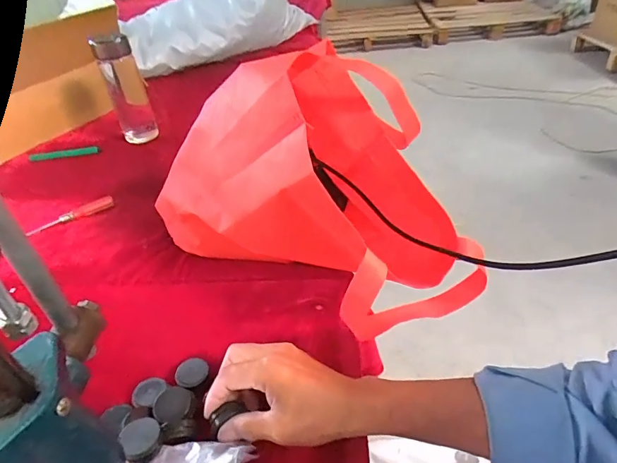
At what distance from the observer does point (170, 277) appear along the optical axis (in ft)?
1.800

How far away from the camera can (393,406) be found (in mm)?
334

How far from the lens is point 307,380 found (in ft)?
1.099

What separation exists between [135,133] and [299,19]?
86.0 centimetres

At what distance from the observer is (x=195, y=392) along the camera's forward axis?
39.8 centimetres

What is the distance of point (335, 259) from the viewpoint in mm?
428

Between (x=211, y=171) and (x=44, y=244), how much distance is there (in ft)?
1.143

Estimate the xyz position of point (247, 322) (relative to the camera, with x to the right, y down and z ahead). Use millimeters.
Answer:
(-73, 108, 481)

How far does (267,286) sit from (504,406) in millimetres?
292

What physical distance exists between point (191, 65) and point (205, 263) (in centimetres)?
89.0

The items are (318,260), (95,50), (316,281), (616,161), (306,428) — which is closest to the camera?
(306,428)

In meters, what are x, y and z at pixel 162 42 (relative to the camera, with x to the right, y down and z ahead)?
(-0.426, -0.552, 1.180)

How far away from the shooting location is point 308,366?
34.7 centimetres

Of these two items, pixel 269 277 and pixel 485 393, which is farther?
pixel 269 277

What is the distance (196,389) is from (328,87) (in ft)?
1.139

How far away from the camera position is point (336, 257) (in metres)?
0.425

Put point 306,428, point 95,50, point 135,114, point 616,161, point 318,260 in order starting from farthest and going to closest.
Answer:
point 616,161
point 135,114
point 95,50
point 318,260
point 306,428

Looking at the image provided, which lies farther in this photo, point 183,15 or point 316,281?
point 183,15

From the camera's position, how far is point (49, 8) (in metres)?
1.257

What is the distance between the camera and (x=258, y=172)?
14.92 inches

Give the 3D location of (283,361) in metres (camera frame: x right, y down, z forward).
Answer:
(-0.021, 0.109, 0.338)

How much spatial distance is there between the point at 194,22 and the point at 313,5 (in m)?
1.451

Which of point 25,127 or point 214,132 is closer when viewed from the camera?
point 214,132
